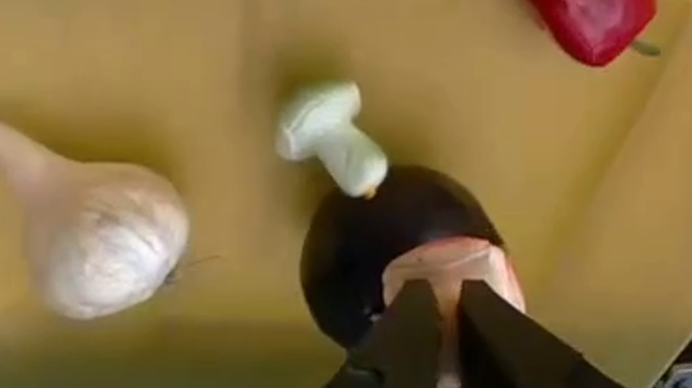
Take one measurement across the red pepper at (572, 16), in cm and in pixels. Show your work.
Real span ≈ 3.2 cm
Edges: (533, 7), (640, 33)
Span in the image = √((640 - 533)² + (33 - 7)²) = 110 px
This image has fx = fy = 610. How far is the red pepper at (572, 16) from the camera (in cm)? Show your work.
Depth = focal length · real span / span in the image = 610 · 3.2 / 110 = 17.7 cm
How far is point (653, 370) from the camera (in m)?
0.22
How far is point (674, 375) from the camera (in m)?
0.32
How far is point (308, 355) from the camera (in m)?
0.27
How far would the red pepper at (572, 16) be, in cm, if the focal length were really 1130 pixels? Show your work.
Depth = focal length · real span / span in the image = 1130 · 3.2 / 110 = 32.9 cm
